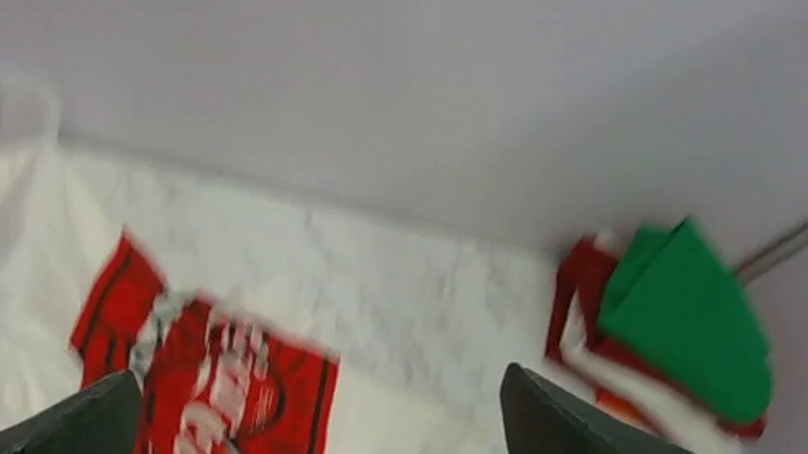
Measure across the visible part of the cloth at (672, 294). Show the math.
Actual span ≈ 21.2 cm
Edges: (621, 258), (767, 362)
Span in pixels = √((767 - 621)² + (362 - 258)²) = 179 px
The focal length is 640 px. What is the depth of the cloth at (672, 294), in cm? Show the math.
Depth = focal length × actual span / span in pixels = 640 × 21.2 / 179 = 75.8 cm
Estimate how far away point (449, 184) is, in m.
0.779
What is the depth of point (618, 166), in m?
0.772
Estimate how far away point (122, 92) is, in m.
0.634
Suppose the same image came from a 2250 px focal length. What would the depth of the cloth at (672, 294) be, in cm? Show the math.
Depth = focal length × actual span / span in pixels = 2250 × 21.2 / 179 = 266.5 cm
